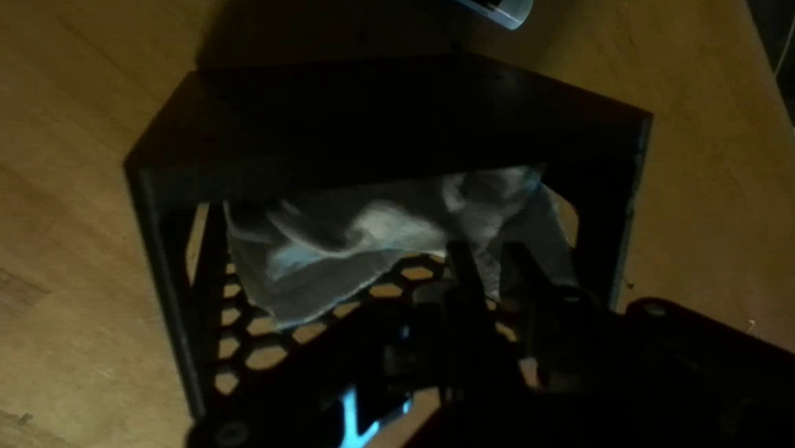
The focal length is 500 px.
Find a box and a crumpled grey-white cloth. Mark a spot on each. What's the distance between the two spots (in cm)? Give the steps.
Box: at (405, 117), depth: about 13.9 cm
Crumpled grey-white cloth: at (381, 228), depth: about 15.6 cm
Difference in the image plane: about 3.2 cm
Depth difference = 15.6 - 13.9 = 1.7 cm
Total distance = sqrt(difference in the image plane^2 + depth difference^2) = sqrt(3.2^2 + 1.7^2) = 3.6 cm
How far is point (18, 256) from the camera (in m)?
0.241
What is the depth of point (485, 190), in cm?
16.1
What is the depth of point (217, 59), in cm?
22.7
